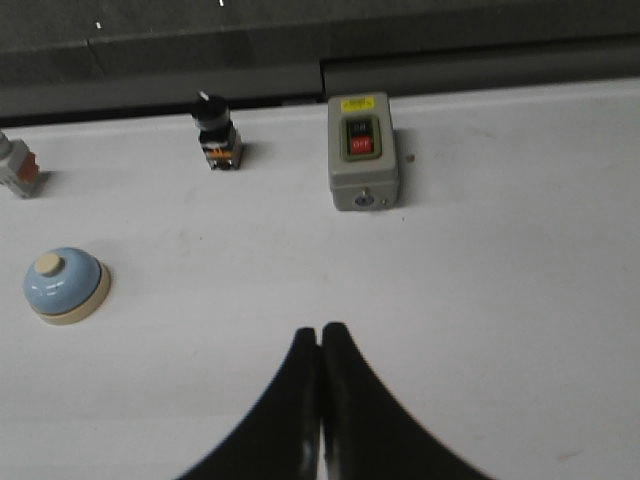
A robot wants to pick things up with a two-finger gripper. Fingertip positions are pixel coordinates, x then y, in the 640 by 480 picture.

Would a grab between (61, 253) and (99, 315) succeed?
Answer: Yes

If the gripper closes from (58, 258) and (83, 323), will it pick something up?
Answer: Yes

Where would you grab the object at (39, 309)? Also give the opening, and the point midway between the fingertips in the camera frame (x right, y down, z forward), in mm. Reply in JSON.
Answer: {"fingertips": [[20, 326], [120, 261]], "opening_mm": 88, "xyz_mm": [-200, 53, 407]}

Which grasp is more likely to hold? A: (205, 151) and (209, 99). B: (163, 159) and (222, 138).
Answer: A

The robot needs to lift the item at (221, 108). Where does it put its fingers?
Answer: [[185, 133], [242, 116]]

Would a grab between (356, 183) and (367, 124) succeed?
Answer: No

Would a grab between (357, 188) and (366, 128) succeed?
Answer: No

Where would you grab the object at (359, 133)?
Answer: [[319, 160], [405, 153]]

